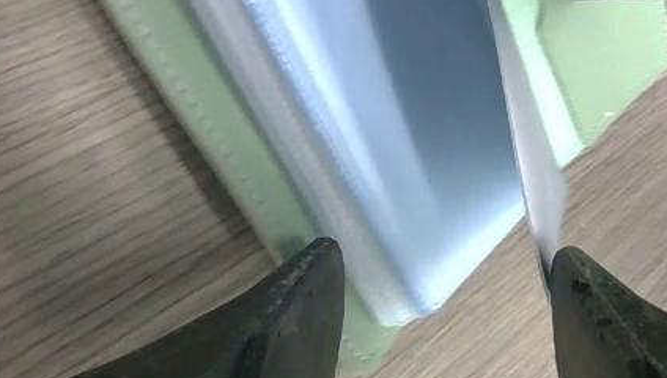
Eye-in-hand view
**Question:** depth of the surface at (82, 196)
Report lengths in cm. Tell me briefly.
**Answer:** The surface at (82, 196) appears at a camera distance of 13.7 cm.

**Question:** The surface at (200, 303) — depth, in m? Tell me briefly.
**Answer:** In this image, the depth of the surface at (200, 303) is roughly 0.152 m.

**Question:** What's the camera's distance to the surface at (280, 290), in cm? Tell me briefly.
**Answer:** The surface at (280, 290) is at a depth of 11.7 cm.

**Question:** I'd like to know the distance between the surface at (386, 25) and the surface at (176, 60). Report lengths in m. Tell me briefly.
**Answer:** Straight-line distance, the surface at (386, 25) to the surface at (176, 60): 0.043 m.

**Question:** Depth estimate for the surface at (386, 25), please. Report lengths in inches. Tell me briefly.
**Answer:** In camera coordinates, the surface at (386, 25) has a depth of 5.8 in.

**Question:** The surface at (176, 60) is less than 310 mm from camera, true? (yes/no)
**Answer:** yes

